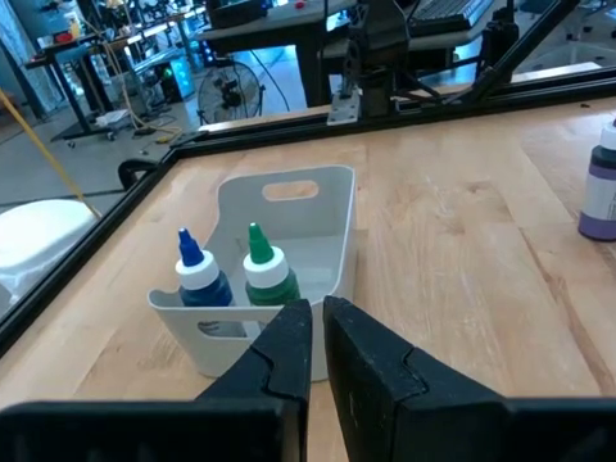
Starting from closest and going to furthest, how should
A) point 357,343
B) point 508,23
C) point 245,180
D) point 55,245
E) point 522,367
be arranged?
point 357,343
point 522,367
point 245,180
point 508,23
point 55,245

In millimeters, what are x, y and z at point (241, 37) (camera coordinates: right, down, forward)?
(-201, -582, 1245)

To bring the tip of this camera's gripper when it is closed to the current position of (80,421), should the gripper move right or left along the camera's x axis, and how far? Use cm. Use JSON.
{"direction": "left", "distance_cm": 2.1}

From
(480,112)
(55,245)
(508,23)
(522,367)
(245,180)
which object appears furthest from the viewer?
(55,245)

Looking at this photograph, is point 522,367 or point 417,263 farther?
point 417,263

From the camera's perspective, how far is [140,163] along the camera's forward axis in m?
0.737

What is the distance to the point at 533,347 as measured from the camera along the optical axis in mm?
302

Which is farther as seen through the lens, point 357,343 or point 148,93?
point 148,93

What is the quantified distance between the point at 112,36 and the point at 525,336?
4.457m

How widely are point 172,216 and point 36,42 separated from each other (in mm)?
4395

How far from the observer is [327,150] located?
685 mm

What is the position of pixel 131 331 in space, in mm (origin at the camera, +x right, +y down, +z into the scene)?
(-173, 99, 392)

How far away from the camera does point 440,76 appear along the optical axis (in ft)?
3.133

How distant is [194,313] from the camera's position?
271 millimetres

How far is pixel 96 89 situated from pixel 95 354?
431.1cm

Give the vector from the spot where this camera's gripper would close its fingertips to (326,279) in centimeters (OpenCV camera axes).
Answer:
(1.6, 2.6, 29.5)

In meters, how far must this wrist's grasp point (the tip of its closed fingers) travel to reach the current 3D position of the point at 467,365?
0.230

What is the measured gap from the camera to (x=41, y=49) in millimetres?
3689

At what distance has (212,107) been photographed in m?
3.352

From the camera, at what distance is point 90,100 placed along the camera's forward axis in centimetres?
398.6

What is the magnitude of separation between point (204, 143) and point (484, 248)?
568 millimetres

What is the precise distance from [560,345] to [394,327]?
11.2 centimetres

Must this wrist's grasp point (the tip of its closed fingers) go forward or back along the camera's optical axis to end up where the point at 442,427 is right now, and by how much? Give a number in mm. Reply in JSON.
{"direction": "back", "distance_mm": 61}

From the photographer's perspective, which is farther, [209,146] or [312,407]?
[209,146]

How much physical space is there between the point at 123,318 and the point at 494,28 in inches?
29.59

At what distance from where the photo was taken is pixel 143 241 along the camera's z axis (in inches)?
21.36

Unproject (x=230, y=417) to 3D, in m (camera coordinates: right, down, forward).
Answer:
(-0.007, 0.016, 0.035)
